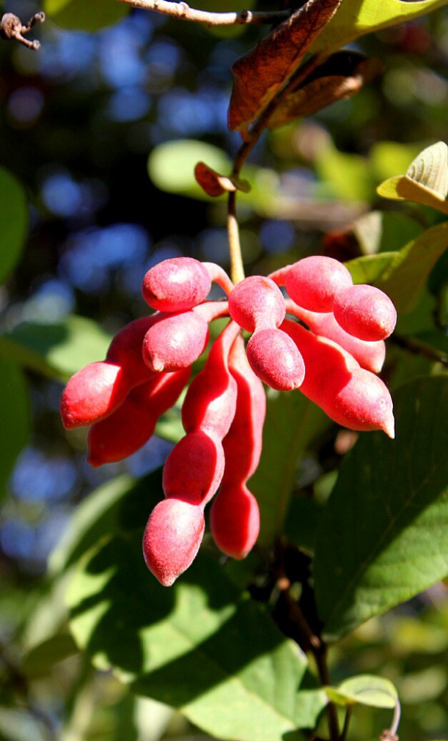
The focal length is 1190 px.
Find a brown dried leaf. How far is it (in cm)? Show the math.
Pixel: (325, 87)
Opposite edges: (267, 123), (377, 59)
Apparent size = sqrt((377 - 267)^2 + (123 - 59)^2) = 127 px
Physical size: about 2.3 cm
Depth = focal length * physical size / apparent size = 1190 * 2.3 / 127 = 21.6 cm
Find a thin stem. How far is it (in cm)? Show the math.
Pixel: (234, 242)
Opposite edges: (231, 192), (236, 284)
Apparent size = sqrt((236 - 231)^2 + (284 - 192)^2) = 92 px
Physical size: about 1.5 cm
Depth = focal length * physical size / apparent size = 1190 * 1.5 / 92 = 19.4 cm
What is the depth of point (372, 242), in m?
0.265
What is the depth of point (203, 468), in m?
0.173
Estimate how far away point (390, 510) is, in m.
0.214
